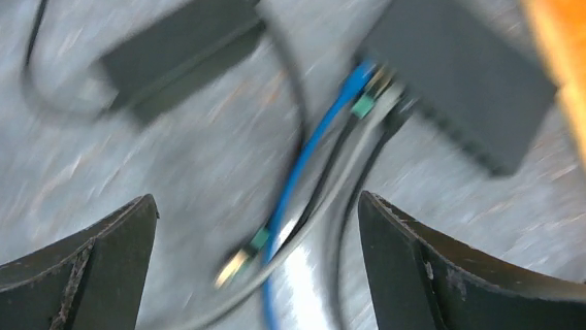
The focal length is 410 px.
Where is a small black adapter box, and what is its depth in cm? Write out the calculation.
Position in the image: (473, 80)
Opposite edges: (384, 11), (535, 133)
Span in pixels = √((535 - 384)² + (133 - 11)²) = 194 px
Actual span ≈ 15.7 cm
Depth = focal length × actual span / span in pixels = 410 × 15.7 / 194 = 33.2 cm
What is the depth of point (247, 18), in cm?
24.7
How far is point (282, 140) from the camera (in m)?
0.303
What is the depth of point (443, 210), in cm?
32.2
